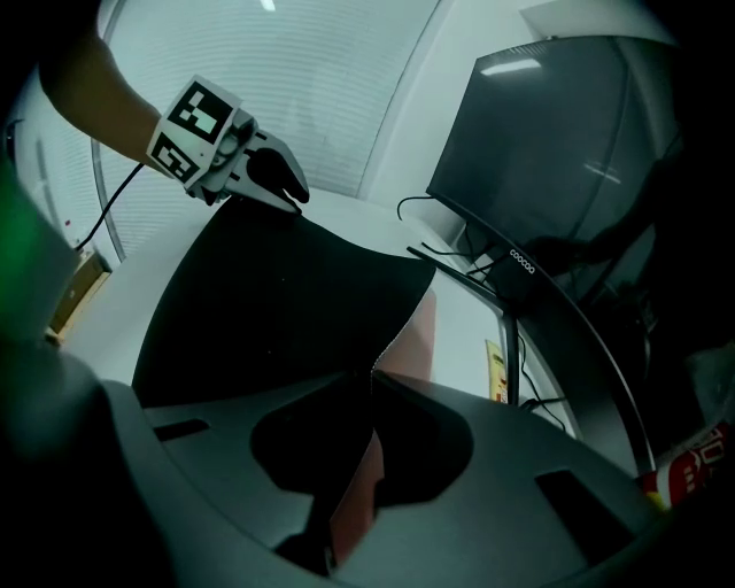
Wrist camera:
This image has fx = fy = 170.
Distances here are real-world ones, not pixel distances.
How far off is the spot at pixel 342,182 from the spot at pixel 511,392? Don't use digits.
Answer:
Sixty-three centimetres.
From where this photo was taken, how far away is the spot at pixel 381,160? Don't use digits.
Answer:
Forty-seven centimetres.
What's the length of the vector from the spot at pixel 309,139 to the spot at pixel 449,314? Don't use digits.
Answer:
Fifty-seven centimetres.
Distance of the spot at pixel 342,182 from the lens? Don't use digits.
Answer:
Fifty centimetres.
